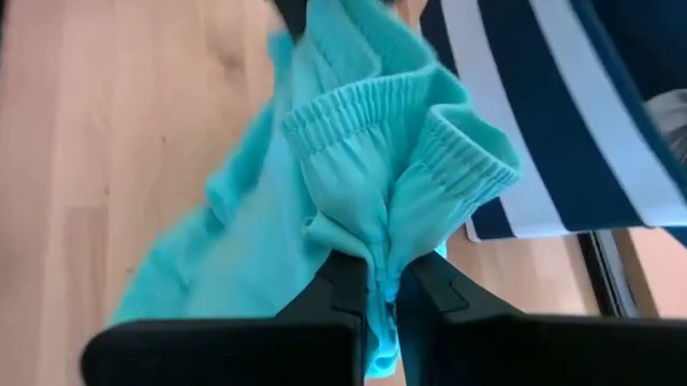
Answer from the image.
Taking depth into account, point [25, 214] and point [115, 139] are 4.1 inches apart.
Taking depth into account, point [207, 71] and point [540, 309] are 21.2 inches apart.
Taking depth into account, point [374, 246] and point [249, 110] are 14.6 inches apart.
